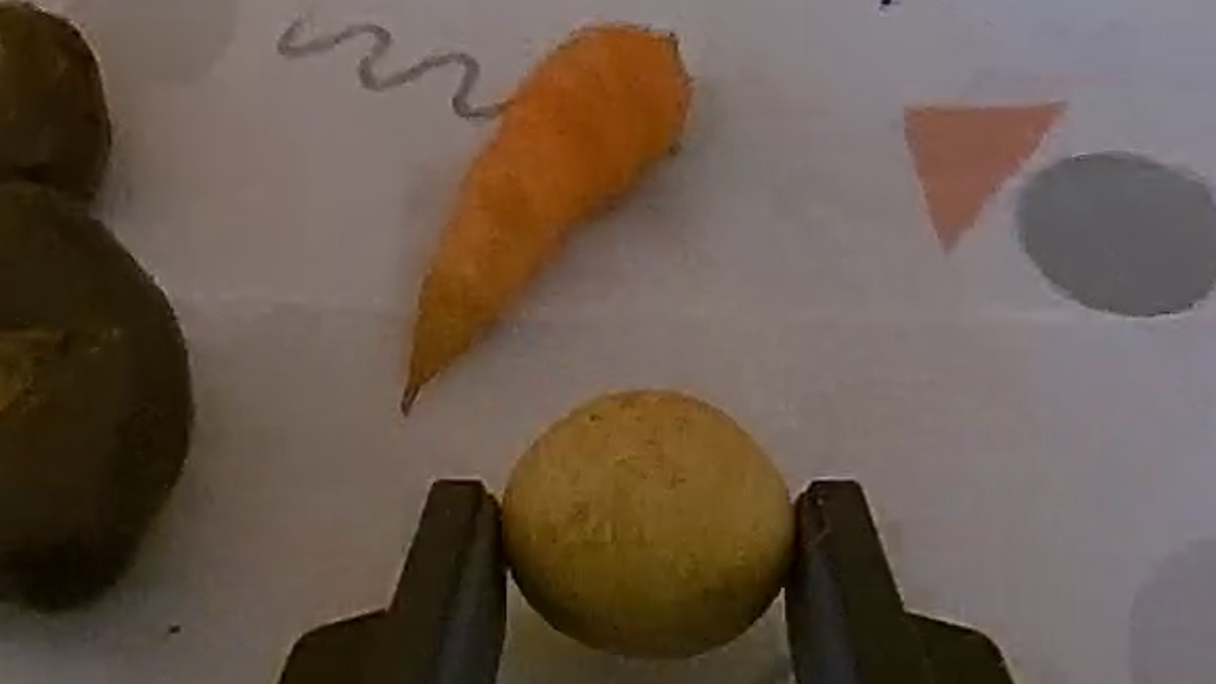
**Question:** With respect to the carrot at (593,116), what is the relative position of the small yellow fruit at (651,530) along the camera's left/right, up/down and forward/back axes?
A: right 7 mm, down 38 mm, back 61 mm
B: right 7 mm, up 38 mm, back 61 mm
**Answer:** A

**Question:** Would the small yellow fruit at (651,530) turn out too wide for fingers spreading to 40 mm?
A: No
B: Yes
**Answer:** A

